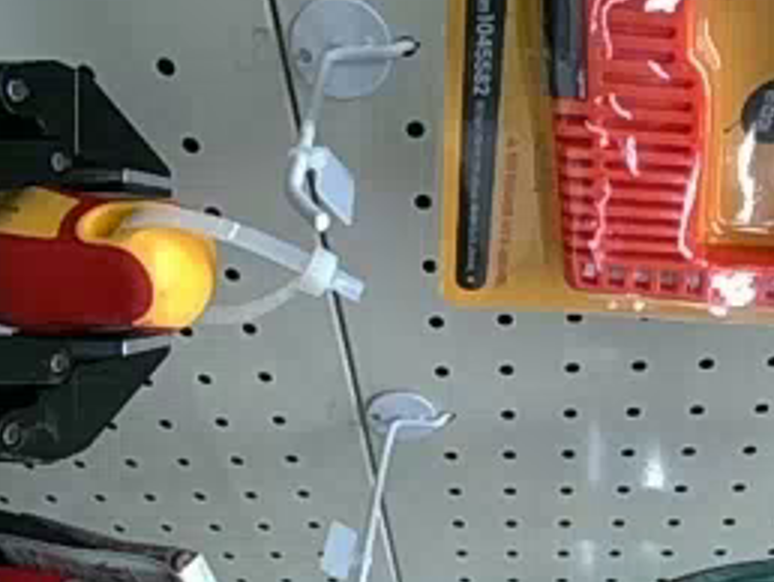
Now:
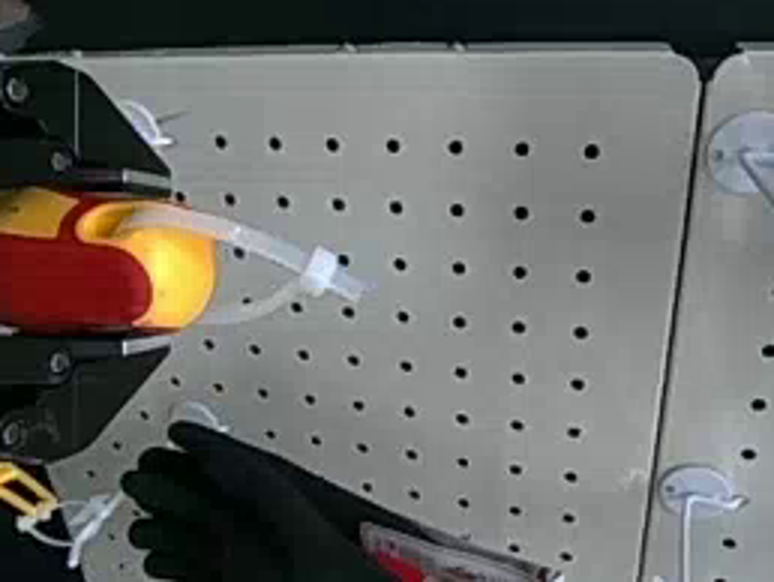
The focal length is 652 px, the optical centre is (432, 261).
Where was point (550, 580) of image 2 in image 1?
[183, 565]
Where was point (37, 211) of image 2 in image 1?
moved
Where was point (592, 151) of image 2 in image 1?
[167, 66]
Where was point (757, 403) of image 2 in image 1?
[434, 321]
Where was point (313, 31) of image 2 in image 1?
out of view
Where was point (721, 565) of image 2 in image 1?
[450, 476]
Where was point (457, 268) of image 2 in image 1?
hidden
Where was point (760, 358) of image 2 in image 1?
[423, 275]
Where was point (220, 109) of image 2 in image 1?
out of view
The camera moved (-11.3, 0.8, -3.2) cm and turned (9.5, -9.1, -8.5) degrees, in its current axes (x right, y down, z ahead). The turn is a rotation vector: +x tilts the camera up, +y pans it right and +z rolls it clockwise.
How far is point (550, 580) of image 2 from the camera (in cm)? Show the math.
Same point in image 1: (183, 565)
Lens distortion: small
Without the rotation = (183, 565) rotated by (-9.5, 9.1, 8.5) degrees = (228, 651)
Parallax in x = 228 - 550 = -322 px
Pixels from centre = 228 - 432 = -204 px
Depth = (focal length × move right - pixels from centre × move ahead) / parallax = (652 × (-11.3) - (-204) × (-3.2)) / (-322) = (-7367.6 - 652.8) / (-322) = -8020.4 / (-322) = 24.9 cm
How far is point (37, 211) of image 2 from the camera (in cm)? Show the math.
Same point in image 1: it moved, so can't triangulate
Depth by eye ≈ 12.1 cm
